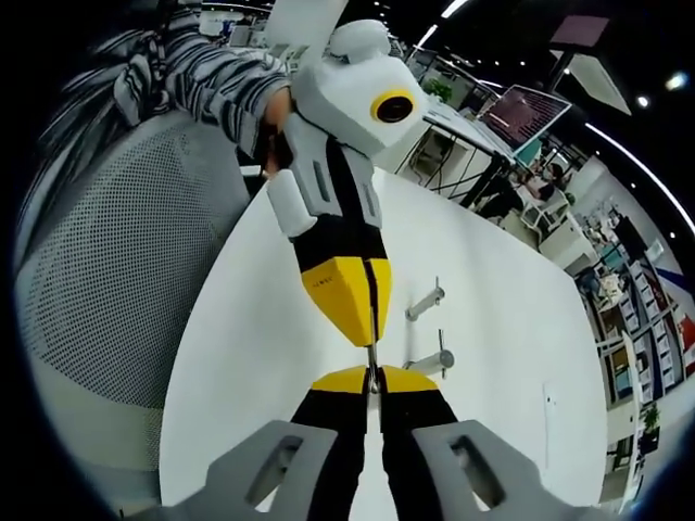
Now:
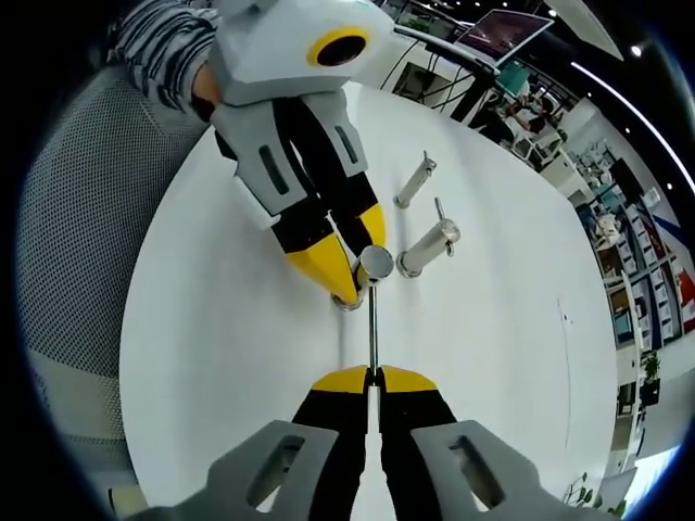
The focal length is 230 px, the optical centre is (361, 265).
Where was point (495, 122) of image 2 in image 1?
[507, 190]
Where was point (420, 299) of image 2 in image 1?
hidden
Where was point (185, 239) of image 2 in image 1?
[227, 331]
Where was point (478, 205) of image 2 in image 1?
[478, 308]
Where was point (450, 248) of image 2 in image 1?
[443, 371]
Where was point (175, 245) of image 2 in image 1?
[218, 335]
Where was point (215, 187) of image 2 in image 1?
[254, 285]
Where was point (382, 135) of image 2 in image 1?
[401, 238]
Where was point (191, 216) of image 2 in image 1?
[233, 311]
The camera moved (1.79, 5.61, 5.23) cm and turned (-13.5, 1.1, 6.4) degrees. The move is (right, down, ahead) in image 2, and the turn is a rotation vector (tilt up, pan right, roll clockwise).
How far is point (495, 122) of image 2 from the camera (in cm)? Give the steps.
Same point in image 1: (507, 190)
Lens distortion: too large to triangulate
Depth by eye ≈ 159.2 cm
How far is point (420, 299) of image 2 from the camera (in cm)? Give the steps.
Same point in image 1: hidden, so can't triangulate
Depth by eye ≈ 20.2 cm
